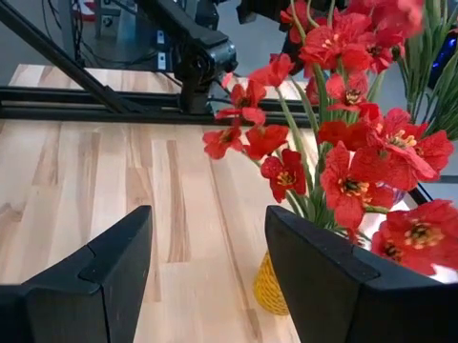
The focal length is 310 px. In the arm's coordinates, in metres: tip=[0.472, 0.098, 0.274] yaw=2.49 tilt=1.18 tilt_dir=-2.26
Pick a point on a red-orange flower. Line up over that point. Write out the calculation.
Red-orange flower: at (367, 194)
Going straight down, the gripper lands: below the picture
Gap right in the picture ≈ 0.094 m
Gap up in the picture ≈ 0.049 m
Picture right, in the arm's axes = (cos(yaw), sin(yaw)) = (cos(2.49), sin(2.49)) = (-0.795, 0.606)
Picture up, in the arm's axes = (-sin(yaw), cos(yaw)) = (-0.606, -0.795)
Move = gap right × picture right + gap up × picture up = 0.094 × (-0.795, 0.606) + 0.049 × (-0.606, -0.795) = (-0.104, 0.018) m
New position = tip + move = (0.472, 0.098) + (-0.104, 0.018) = (0.368, 0.116) m
Length of the move = √((-0.104)² + 0.018²) = 0.106 m
Lined up to begin with (within 0.02 m)? 0.106 ≥ 0.02, so no
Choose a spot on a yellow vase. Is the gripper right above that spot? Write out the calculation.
Yellow vase: at (266, 287)
Going straight down, the gripper lands: below the picture
Gap right in the picture ≈ 0.103 m
Gap up in the picture ≈ 0.095 m
Picture right, in the arm's axes = (cos(yaw), sin(yaw)) = (cos(2.49), sin(2.49)) = (-0.795, 0.606)
Picture up, in the arm's axes = (-sin(yaw), cos(yaw)) = (-0.606, -0.795)
Move = gap right × picture right + gap up × picture up = 0.103 × (-0.795, 0.606) + 0.095 × (-0.606, -0.795) = (-0.139, -0.013) m
New position = tip + move = (0.472, 0.098) + (-0.139, -0.013) = (0.333, 0.085) m
Length of the move = √((-0.139)² + (-0.013)²) = 0.140 m
Lined up (within 0.02 m)? 0.140 ≥ 0.02, so no
